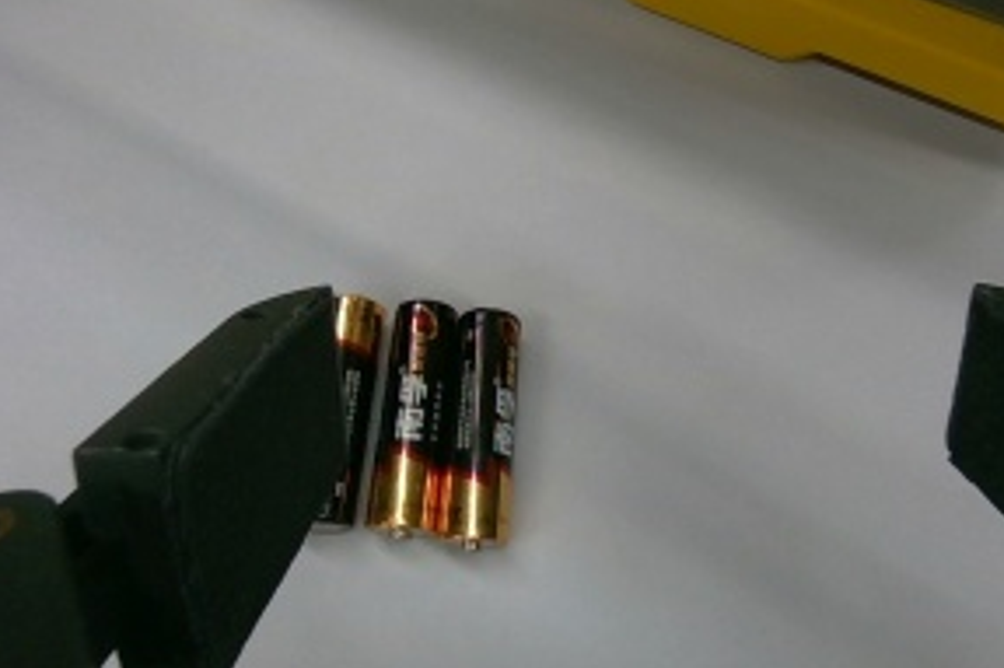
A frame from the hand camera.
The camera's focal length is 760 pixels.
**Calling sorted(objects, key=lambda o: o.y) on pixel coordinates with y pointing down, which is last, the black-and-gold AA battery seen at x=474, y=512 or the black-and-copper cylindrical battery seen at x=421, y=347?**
The black-and-gold AA battery.

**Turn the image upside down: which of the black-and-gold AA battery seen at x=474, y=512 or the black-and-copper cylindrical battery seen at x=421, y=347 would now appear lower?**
The black-and-copper cylindrical battery.

